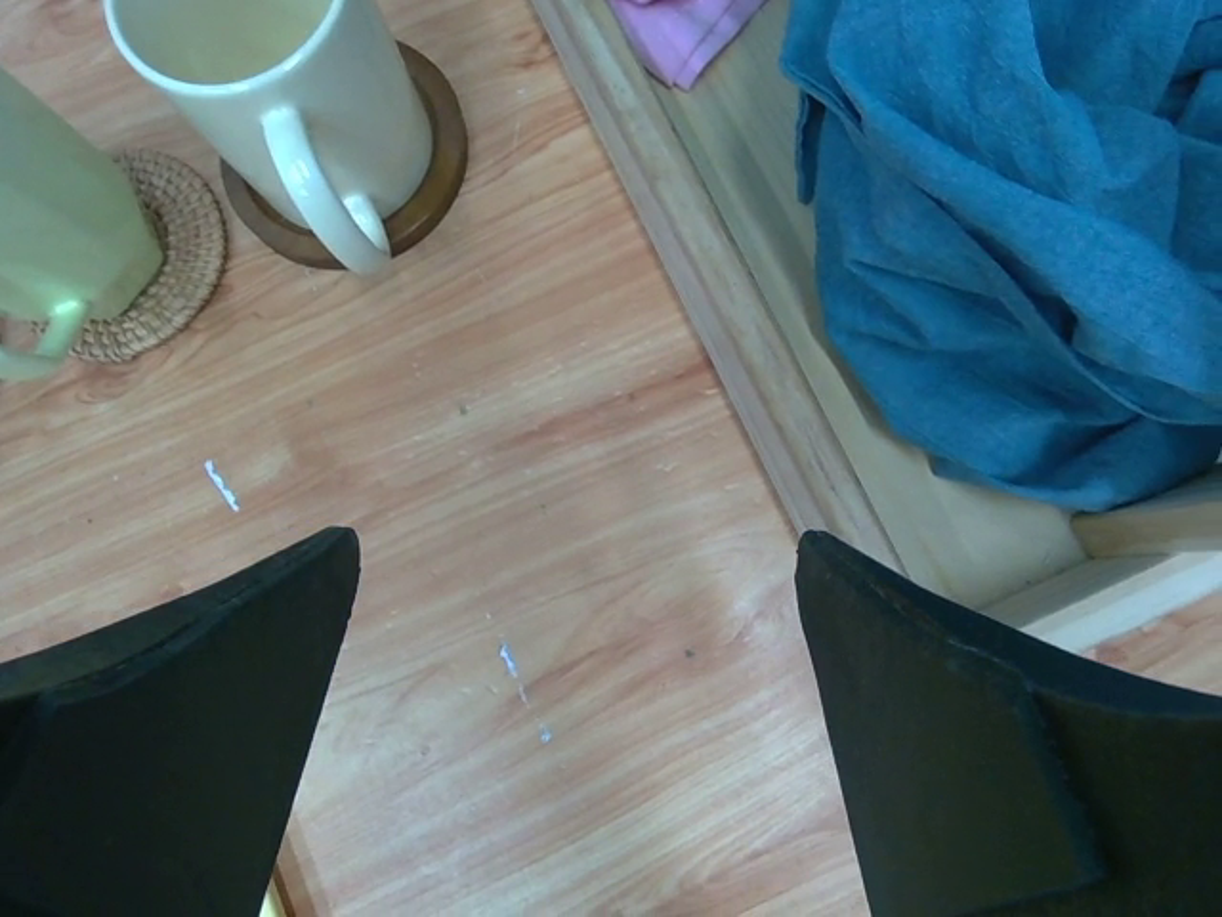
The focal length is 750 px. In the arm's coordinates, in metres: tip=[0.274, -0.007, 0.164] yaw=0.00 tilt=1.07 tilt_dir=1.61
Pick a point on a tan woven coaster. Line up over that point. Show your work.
Tan woven coaster: pixel (176, 195)
Where the gripper would land: (610, 577)
Error right in the image ~ -0.195 m
Error up in the image ~ 0.167 m
Image right, in the arm's axes = (cos(yaw), sin(yaw)) = (cos(0.00), sin(0.00)) = (1.000, 0.000)
Image up, in the arm's axes = (-sin(yaw), cos(yaw)) = (0.000, 1.000)
Move = error right * image right + error up * image up = -0.195 * (1.000, 0.000) + 0.167 * (0.000, 1.000) = (-0.195, 0.167) m
Target = tip + move = (0.274, -0.007) + (-0.195, 0.167) = (0.079, 0.160) m
Distance to move = sqrt((-0.195)**2 + 0.167**2) = 0.257 m
Lined up before the move (within 0.02 m)? 0.257 >= 0.02, so no
